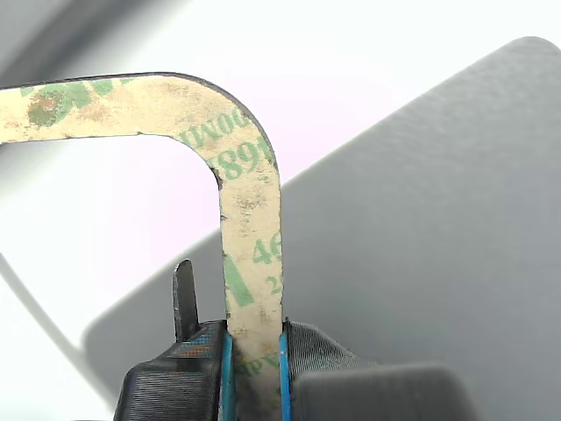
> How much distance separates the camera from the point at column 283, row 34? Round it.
approx. 21 centimeters
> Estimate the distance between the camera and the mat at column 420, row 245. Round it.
approx. 23 centimeters
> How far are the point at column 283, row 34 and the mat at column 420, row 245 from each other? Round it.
approx. 9 centimeters
